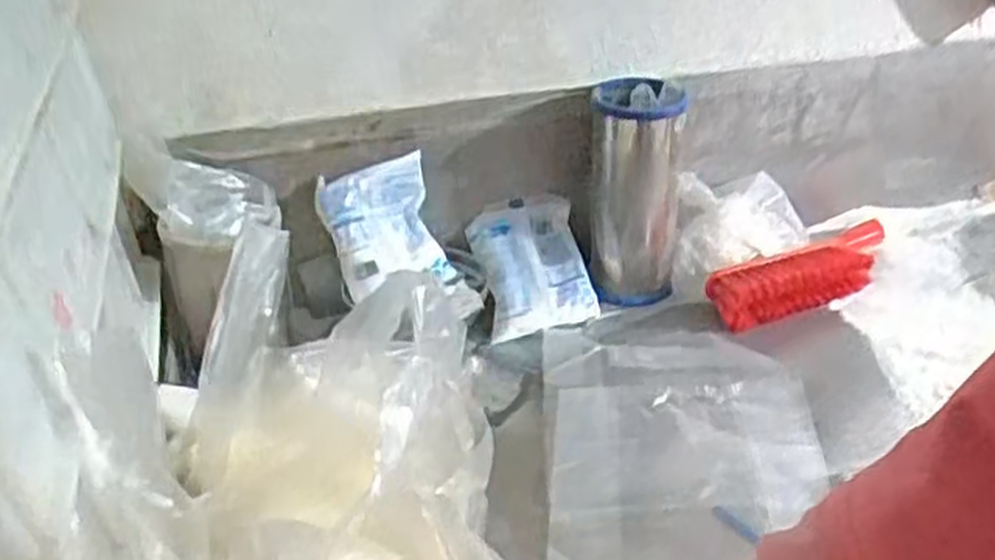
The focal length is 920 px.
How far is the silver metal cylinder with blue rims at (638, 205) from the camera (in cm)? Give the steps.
Opposite edges: (639, 76), (633, 306)
True span ≈ 23.9 cm
Span in the image = √((639 - 633)² + (306 - 76)²) = 230 px
Depth = focal length × true span / span in the image = 920 × 23.9 / 230 = 95.6 cm
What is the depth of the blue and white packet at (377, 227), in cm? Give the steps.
Opposite edges: (411, 151), (449, 284)
True span ≈ 13.9 cm
Span in the image = √((449 - 411)² + (284 - 151)²) = 138 px
Depth = focal length × true span / span in the image = 920 × 13.9 / 138 = 92.7 cm
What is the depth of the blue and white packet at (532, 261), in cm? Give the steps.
Opposite edges: (514, 200), (547, 330)
True span ≈ 14.1 cm
Span in the image = √((547 - 514)² + (330 - 200)²) = 134 px
Depth = focal length × true span / span in the image = 920 × 14.1 / 134 = 96.8 cm
